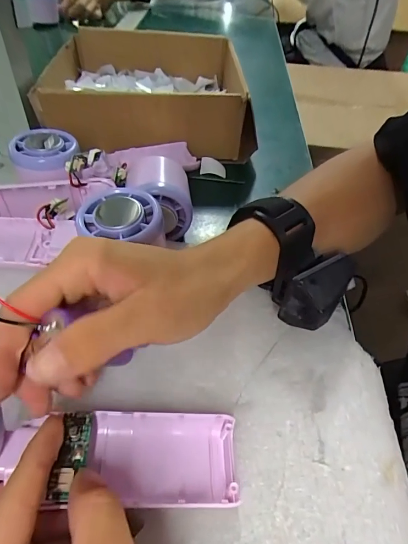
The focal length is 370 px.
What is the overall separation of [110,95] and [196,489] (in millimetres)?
326

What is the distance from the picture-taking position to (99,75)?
476 millimetres

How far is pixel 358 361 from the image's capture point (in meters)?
0.239

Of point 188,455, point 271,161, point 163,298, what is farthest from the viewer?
point 271,161

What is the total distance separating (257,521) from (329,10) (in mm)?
1276

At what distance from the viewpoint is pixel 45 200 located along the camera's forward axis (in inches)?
12.08

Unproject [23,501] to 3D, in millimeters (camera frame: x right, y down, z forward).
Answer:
(-65, 82, 132)

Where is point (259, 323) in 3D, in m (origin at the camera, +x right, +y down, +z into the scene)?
(0.039, 0.036, 0.257)

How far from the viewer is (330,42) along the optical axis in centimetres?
104.5

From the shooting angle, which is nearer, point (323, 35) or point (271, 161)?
point (271, 161)

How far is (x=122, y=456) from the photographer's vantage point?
0.186m

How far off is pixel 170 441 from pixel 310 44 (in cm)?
123.3

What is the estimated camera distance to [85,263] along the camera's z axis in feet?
0.548

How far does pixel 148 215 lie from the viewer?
0.249 meters

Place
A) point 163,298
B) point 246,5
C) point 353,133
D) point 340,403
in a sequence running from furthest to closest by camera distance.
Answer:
point 246,5
point 353,133
point 340,403
point 163,298

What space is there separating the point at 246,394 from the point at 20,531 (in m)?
0.132

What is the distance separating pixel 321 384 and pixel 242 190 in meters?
0.220

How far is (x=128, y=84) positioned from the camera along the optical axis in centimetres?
45.7

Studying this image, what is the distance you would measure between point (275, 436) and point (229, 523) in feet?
0.161

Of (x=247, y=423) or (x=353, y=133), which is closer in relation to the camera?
(x=247, y=423)

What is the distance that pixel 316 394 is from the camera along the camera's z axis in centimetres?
22.2

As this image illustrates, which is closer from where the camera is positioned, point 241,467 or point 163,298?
point 163,298

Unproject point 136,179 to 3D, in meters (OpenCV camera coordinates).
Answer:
(-0.063, -0.086, 0.345)
